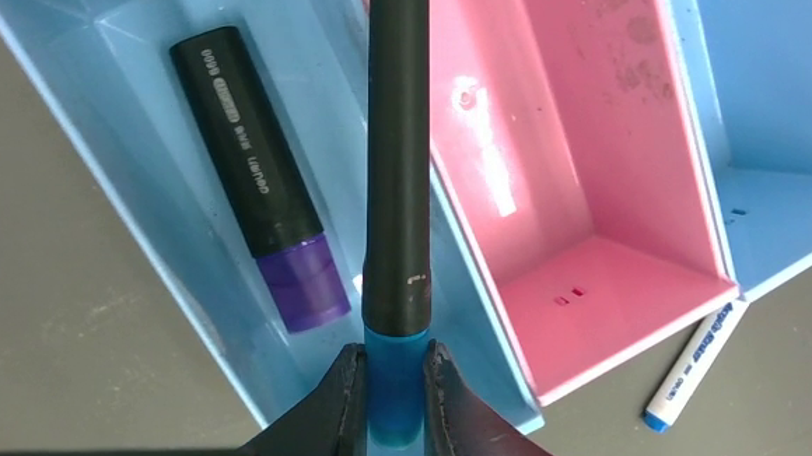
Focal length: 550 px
Question: gripper pushed 20 cm where it points... still short of the end light blue box located at (91, 18)? Reply YES or NO.
Answer: NO.

Question: How far apart are the jaw tips and the blue-ended white pen located at (703, 347), in cm?
Answer: 19.0 cm.

Question: How far left or right should I steer the arm to line up with the end light blue box located at (91, 18), in cm?
Answer: Left: 9.6 cm.

